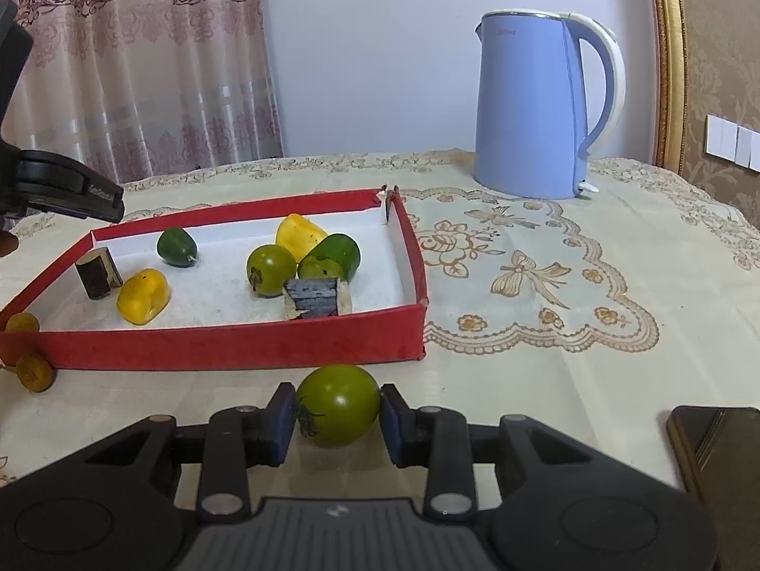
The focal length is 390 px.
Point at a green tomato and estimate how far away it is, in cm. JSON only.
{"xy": [338, 398], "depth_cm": 12.6}
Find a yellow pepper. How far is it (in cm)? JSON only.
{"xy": [297, 234], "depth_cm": 30.0}
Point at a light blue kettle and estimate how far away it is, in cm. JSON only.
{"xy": [533, 137], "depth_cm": 38.1}
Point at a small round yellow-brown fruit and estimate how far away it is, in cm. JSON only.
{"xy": [32, 370], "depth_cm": 19.2}
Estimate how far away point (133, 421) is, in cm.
17.9
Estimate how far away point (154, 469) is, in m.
0.065
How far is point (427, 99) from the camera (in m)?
1.097
